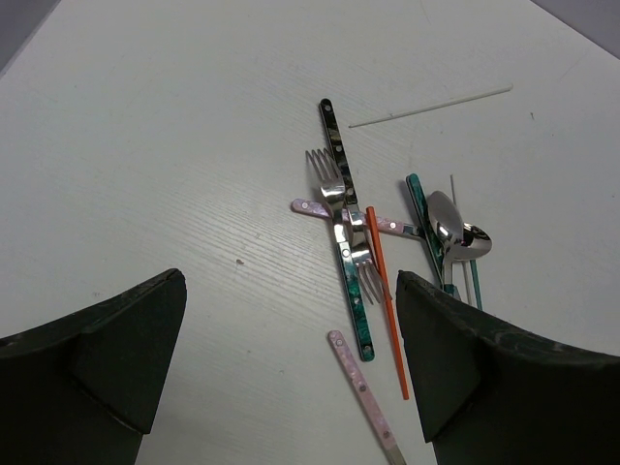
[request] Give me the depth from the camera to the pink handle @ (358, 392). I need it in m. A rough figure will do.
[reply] 0.34 m
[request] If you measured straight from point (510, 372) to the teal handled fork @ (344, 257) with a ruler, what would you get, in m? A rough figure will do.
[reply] 0.29 m
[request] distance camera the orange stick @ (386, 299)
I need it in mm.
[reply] 368 mm
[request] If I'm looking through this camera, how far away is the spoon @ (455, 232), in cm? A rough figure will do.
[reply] 38 cm
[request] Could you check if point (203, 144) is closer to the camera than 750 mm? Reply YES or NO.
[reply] YES
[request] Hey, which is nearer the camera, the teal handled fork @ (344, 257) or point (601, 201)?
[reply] the teal handled fork @ (344, 257)
